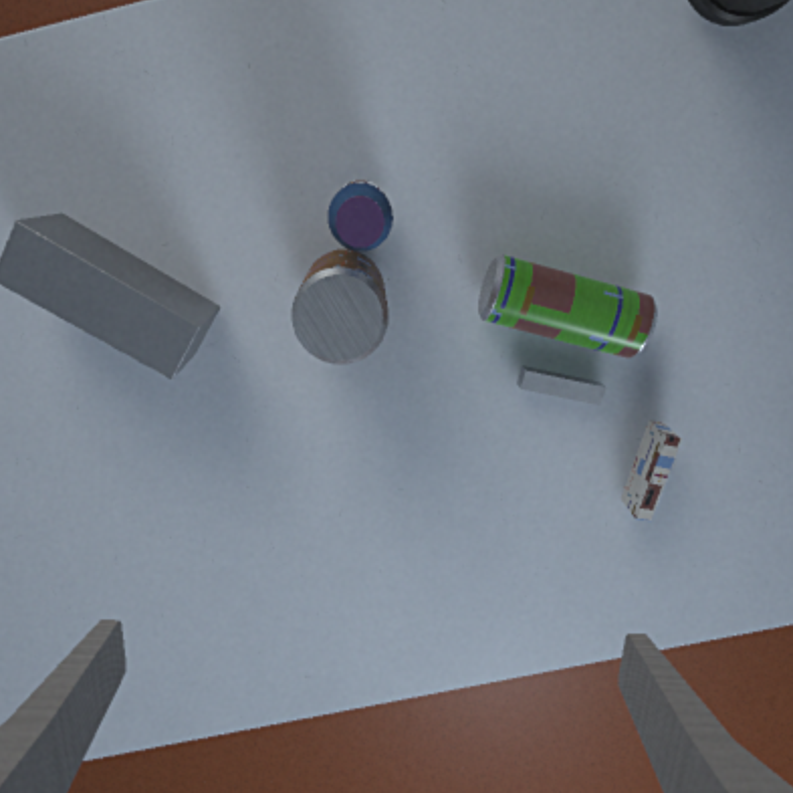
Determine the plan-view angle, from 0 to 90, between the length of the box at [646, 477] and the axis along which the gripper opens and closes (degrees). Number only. 80
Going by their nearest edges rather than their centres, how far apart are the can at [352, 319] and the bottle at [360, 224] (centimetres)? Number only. 0.9
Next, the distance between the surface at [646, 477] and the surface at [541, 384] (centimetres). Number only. 12.6
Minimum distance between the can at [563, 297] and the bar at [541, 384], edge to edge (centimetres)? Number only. 3.1
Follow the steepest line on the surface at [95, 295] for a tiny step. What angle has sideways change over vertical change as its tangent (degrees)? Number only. 90
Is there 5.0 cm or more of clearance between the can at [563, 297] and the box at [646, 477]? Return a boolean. true
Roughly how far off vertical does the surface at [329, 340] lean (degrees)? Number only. 90
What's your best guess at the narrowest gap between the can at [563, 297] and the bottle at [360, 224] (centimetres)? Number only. 8.9
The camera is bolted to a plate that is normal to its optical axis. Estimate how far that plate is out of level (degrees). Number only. 17
